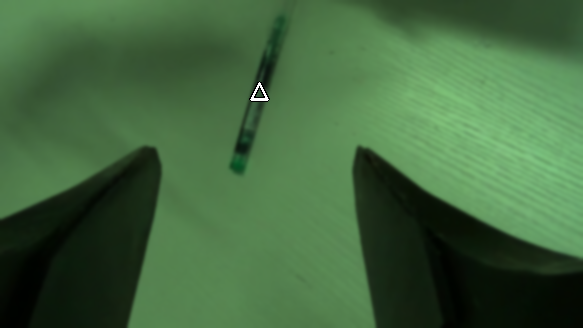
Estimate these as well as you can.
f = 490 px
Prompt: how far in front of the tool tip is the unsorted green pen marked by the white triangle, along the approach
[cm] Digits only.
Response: 13.7

